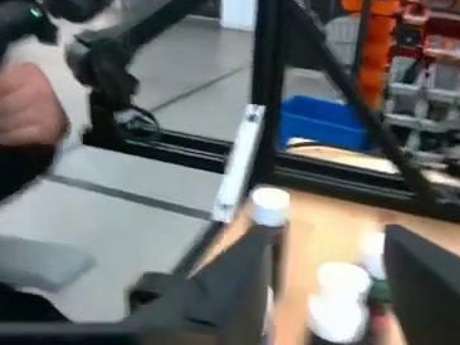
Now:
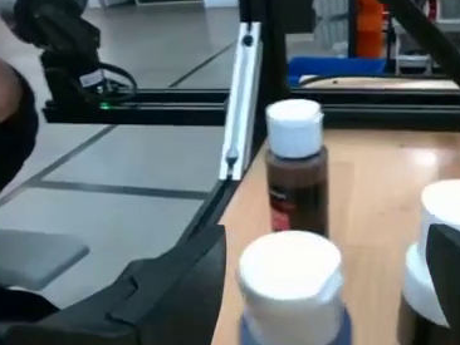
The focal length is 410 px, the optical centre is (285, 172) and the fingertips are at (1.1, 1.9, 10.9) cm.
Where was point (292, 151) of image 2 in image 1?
[265, 222]
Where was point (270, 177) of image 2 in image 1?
[249, 237]
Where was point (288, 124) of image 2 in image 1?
[266, 207]
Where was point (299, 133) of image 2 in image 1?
[272, 212]
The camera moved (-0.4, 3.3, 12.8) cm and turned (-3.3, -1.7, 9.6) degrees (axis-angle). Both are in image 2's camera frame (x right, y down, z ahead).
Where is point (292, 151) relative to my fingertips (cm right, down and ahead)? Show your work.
Match in image 1: (265, 222)
Lens distortion: small
Without the rotation = (265, 222) rotated by (3.3, 1.7, -9.6) degrees = (284, 200)
Shift in y = 200 − 151 = 49 px
Pixels from centre = 200 − 172 = 28 px
Depth = (focal length × move down − pixels from centre × move ahead) / shift = (410 × 3.3 − 28 × 12.8) / 49 = (1353 − 358.4) / 49 = 994.6 / 49 = 20.3 cm
Right of the camera = (x − centre x) × depth / focal length = (292 − 285) × 20.3 / 410 = 0.3 cm
Down from the camera = (y − centre y) × depth / focal length = (151 − 172) × 20.3 / 410 = -1.0 cm
From the fingertips = (right, down, depth) − fingertips = (0.3, -1.0, 20.3) − (1.1, 1.9, 10.9) = (-0.8, -2.9, 9.4) cm
Would the fingertips close on that exact spot? no
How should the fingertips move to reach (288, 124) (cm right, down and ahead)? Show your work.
Match in image 1: (266, 207)
Lens distortion: small
Without the rotation = (266, 207) rotated by (3.3, 1.7, -9.6) degrees = (282, 185)
Shift in y = 185 − 124 = 61 px
Pixels from centre = 185 − 172 = 13 px
Depth = (focal length × move down − pixels from centre × move ahead) / shift = (410 × 3.3 − 13 × 12.8) / 61 = (1353 − 166.4) / 61 = 1186.6 / 61 = 19.5 cm
Right of the camera = (x − centre x) × depth / focal length = (288 − 285) × 19.5 / 410 = 0.1 cm
Down from the camera = (y − centre y) × depth / focal length = (124 − 172) × 19.5 / 410 = -2.3 cm
From the fingertips = (right, down, depth) − fingertips = (0.1, -2.3, 19.5) − (1.1, 1.9, 10.9) = (-1.0, -4.2, 8.6) cm
Would the fingertips close on that exact spot? no
